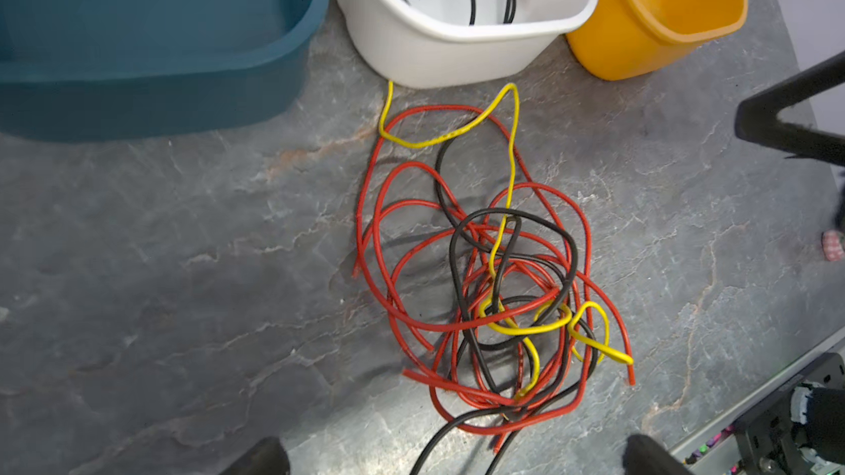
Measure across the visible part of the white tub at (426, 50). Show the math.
True span: about 13.4 cm
Edge pixels: (347, 26), (578, 26)
Apparent span = 578 - 347 = 231 px
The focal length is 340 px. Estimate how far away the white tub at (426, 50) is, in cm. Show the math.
Distance = focal length * true span / apparent span = 340 * 13.4 / 231 = 19.7 cm
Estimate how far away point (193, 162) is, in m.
0.174
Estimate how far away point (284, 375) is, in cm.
17.5
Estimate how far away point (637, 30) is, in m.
0.240
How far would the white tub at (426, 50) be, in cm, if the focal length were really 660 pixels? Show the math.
Distance = focal length * true span / apparent span = 660 * 13.4 / 231 = 38.3 cm
